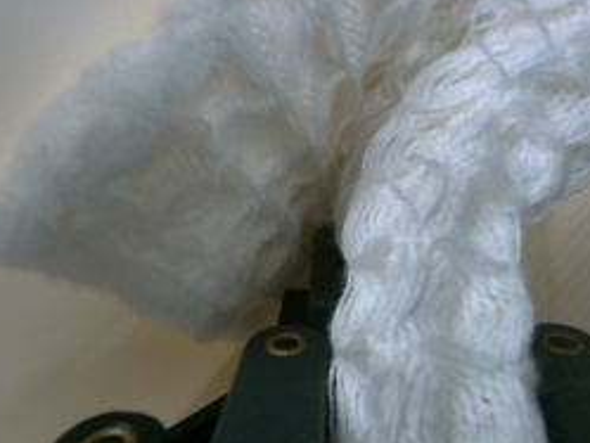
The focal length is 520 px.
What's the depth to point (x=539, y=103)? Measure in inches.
3.0 inches, roughly.

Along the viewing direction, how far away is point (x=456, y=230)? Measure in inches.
Point (x=456, y=230) sits about 2.8 inches away.

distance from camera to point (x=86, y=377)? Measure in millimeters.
Maybe 145 millimeters.

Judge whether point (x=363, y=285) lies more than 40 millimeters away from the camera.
Yes

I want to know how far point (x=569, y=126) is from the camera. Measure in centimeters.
Approximately 7.6 centimeters.

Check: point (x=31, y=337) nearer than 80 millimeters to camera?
No

